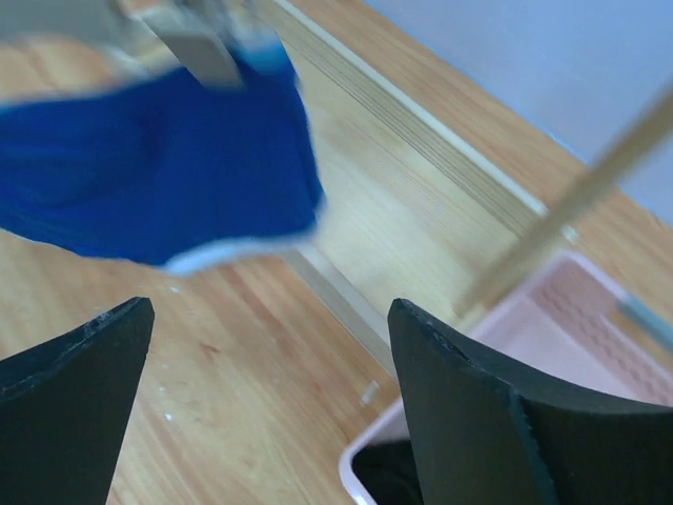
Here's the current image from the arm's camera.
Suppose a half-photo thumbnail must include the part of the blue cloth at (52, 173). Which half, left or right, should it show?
left
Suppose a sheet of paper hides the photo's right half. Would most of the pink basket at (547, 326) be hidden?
yes
